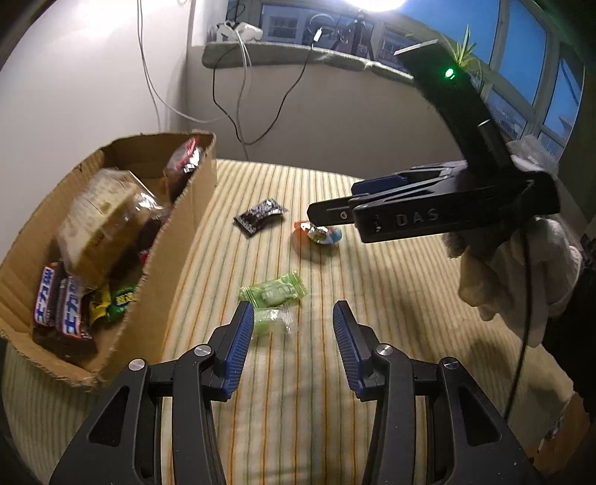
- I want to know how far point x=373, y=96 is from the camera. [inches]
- Maybe 19.0 in.
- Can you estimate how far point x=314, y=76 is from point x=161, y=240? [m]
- Around 0.557 m, point to point.
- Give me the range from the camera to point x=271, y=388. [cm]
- It's 12.4 cm away.
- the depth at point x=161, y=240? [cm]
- Around 11.5 cm.
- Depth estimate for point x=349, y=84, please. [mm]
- Roughly 465 mm.
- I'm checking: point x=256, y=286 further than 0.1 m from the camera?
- yes
